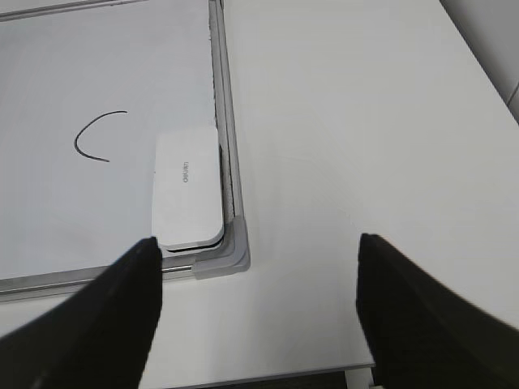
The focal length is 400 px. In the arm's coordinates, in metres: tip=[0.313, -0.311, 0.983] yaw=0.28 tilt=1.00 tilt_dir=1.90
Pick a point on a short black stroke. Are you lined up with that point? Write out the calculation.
Short black stroke: pixel (112, 113)
Going straight down, the gripper lands at: (272, 363)
Offset right in the image ≈ -0.175 m
Offset up in the image ≈ 0.269 m
Image right, in the arm's axes = (cos(yaw), sin(yaw)) = (cos(0.28), sin(0.28)) = (0.961, 0.276)
Image up, in the arm's axes = (-sin(yaw), cos(yaw)) = (-0.276, 0.961)
Move = offset right × image right + offset up × image up = -0.175 × (0.961, 0.276) + 0.269 × (-0.276, 0.961) = (-0.242, 0.210) m
New position = tip + move = (0.313, -0.311) + (-0.242, 0.210) = (0.071, -0.101) m
Length of the move = √((-0.242)² + 0.210²) = 0.320 m
Lined up (within 0.02 m)? 0.320 ≥ 0.02, so no
